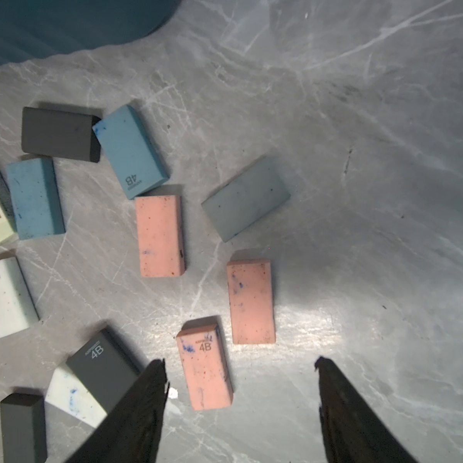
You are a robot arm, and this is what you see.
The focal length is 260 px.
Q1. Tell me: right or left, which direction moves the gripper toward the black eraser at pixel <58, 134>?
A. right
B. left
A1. B.

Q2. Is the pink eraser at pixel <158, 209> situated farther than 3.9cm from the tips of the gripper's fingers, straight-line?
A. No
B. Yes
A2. B.

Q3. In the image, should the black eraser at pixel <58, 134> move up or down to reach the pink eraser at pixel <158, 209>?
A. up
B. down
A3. B.

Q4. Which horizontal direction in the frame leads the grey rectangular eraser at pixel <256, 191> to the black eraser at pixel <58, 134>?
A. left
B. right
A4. A.

